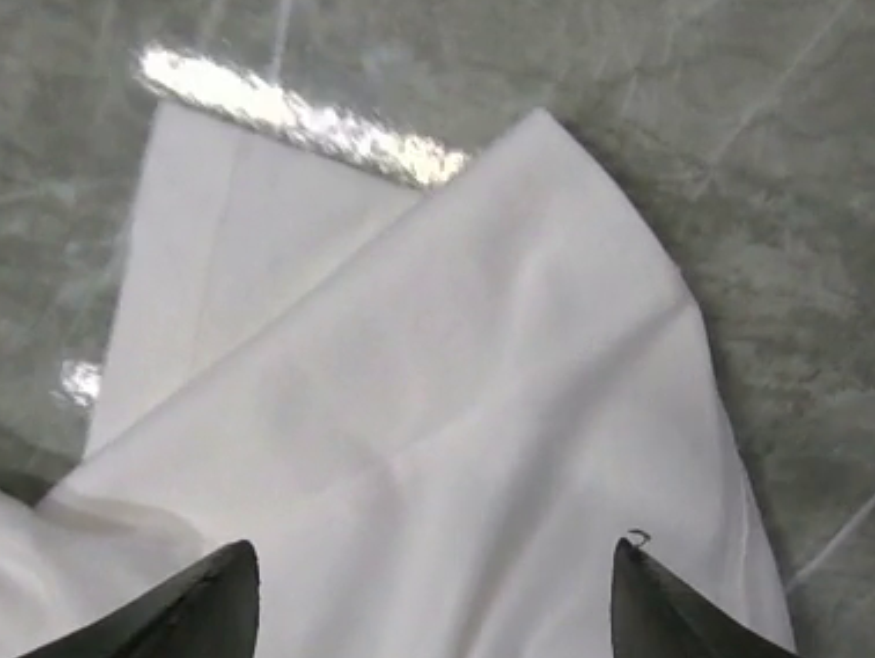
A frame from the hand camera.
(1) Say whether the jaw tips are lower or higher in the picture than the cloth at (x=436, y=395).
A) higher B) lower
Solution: B
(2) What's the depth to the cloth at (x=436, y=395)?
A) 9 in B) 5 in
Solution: A
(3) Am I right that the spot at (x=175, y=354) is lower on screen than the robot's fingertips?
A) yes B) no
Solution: B
